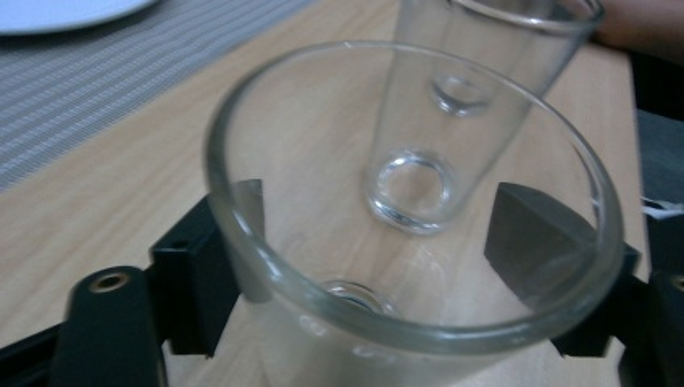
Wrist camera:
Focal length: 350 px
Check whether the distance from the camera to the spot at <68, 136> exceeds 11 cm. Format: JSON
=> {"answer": true}
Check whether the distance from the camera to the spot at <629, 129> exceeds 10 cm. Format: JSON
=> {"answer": true}
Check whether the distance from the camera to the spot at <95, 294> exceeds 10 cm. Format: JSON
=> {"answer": false}
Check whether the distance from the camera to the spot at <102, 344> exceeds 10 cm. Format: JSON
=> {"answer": false}
